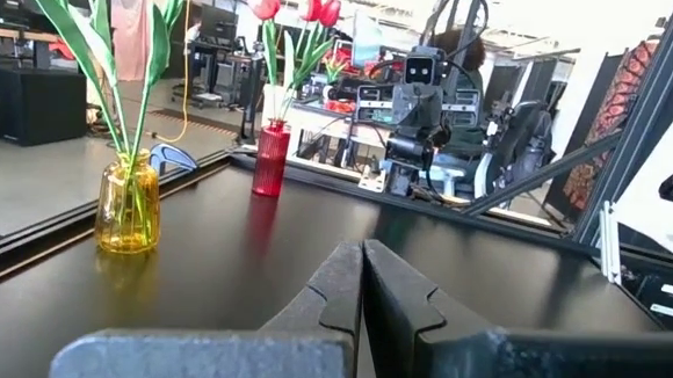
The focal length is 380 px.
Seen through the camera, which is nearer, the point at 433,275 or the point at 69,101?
the point at 433,275

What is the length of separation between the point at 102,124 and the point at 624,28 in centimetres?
505.3

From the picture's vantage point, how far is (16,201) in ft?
6.981

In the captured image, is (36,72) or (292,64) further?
(36,72)

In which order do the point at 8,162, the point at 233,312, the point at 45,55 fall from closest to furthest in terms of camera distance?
the point at 233,312
the point at 8,162
the point at 45,55

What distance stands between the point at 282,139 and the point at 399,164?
247 millimetres

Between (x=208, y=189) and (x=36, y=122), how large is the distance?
3261mm

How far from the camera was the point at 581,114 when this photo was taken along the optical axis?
3564 millimetres

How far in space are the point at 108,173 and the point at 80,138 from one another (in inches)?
144.31

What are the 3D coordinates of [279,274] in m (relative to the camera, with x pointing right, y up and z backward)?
(-0.067, -0.099, -0.434)

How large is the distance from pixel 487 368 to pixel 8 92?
3835 millimetres

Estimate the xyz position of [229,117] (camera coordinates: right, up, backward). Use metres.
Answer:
(-1.500, 0.993, -5.222)

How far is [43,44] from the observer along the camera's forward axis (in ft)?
10.386

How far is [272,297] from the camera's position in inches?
15.39

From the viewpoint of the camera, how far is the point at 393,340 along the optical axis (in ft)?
0.239

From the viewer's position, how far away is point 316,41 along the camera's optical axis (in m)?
0.597

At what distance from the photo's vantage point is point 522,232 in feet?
2.391

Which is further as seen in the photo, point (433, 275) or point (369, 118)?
point (369, 118)

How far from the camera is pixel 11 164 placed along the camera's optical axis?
2565 millimetres

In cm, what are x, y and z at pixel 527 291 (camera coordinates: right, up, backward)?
(26.4, -14.2, -52.1)

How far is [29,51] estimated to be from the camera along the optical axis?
122.87 inches

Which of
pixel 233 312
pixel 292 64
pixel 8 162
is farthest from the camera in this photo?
pixel 8 162

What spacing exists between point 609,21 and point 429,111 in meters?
3.924
